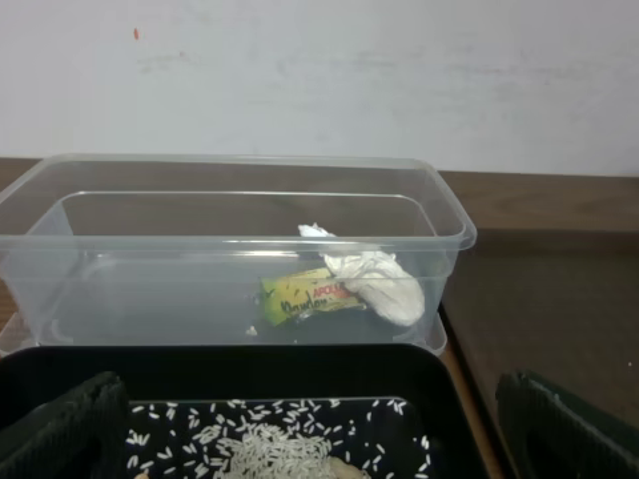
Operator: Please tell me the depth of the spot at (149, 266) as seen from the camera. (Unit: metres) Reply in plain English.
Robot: In camera coordinates, the spot at (149, 266) has a depth of 0.263 m.
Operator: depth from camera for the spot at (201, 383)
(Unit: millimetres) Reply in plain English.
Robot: Looking through the camera, the spot at (201, 383) is about 266 mm away.
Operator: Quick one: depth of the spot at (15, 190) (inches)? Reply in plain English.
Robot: The spot at (15, 190) has a depth from the camera of 11.2 in.
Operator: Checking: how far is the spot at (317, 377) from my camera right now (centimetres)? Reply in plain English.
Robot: The distance between the lens and the spot at (317, 377) is 27.1 cm.
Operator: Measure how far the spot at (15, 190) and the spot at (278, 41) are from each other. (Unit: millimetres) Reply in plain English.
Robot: The vector from the spot at (15, 190) to the spot at (278, 41) has a length of 347 mm.
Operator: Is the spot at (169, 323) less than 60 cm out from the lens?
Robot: Yes
